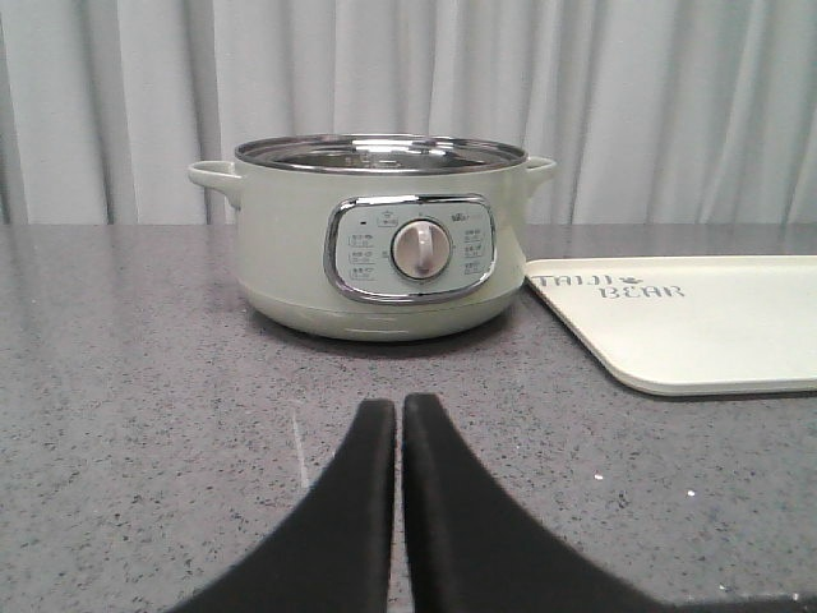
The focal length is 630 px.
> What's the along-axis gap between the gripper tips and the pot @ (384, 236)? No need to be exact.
Around 30 centimetres
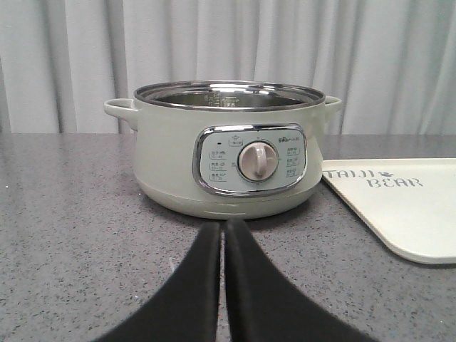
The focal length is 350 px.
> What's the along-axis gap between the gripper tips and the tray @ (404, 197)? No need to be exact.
Around 31 centimetres
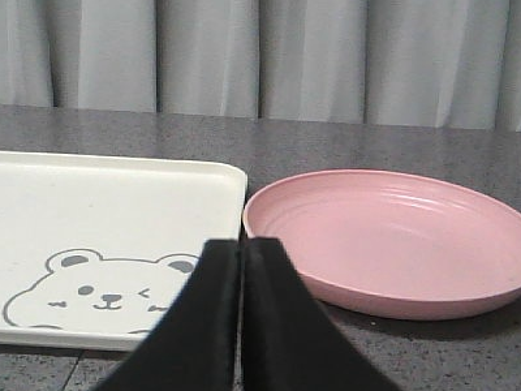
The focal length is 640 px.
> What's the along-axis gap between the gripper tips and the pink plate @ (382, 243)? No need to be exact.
Around 30 centimetres
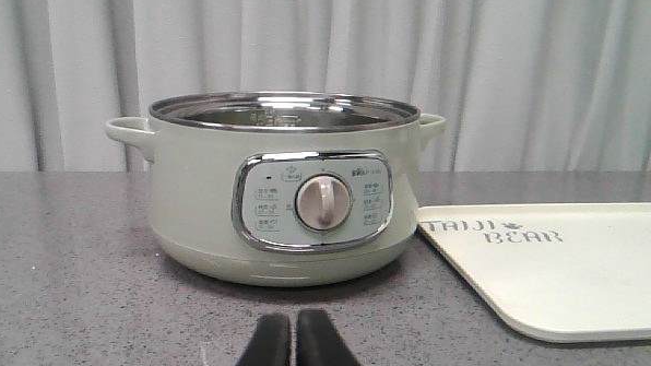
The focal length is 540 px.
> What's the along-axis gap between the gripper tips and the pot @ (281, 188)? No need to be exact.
Around 26 centimetres
